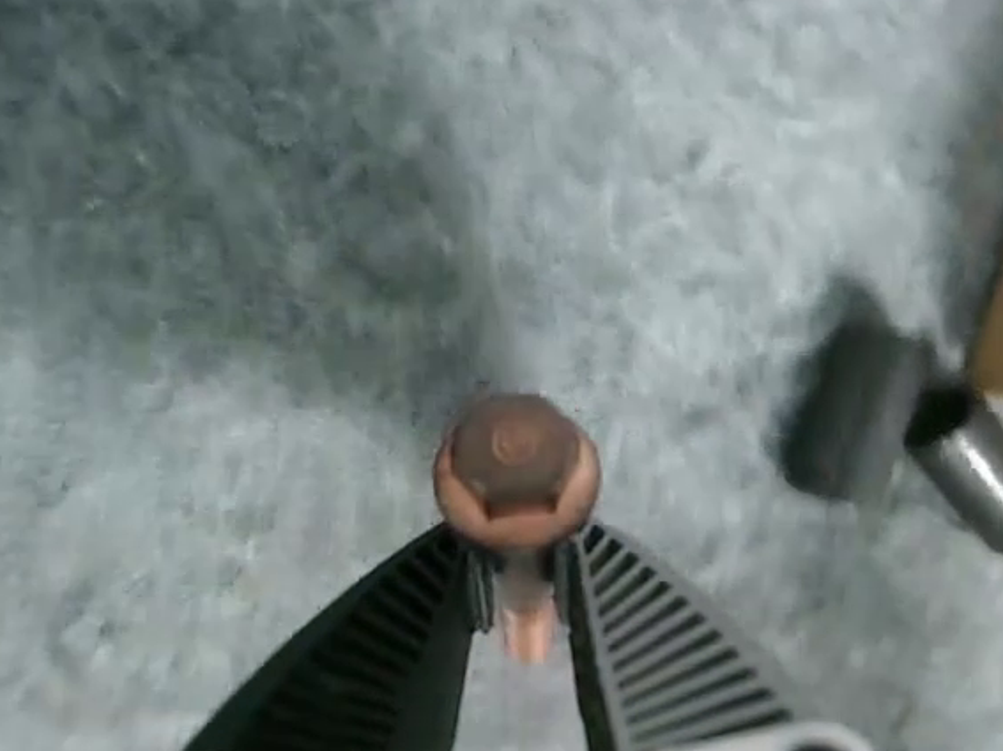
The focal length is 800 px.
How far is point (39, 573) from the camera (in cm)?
14.0
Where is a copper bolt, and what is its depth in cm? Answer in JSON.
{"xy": [517, 472], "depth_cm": 10.1}
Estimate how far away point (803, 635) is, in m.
0.170
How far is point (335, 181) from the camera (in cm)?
14.3
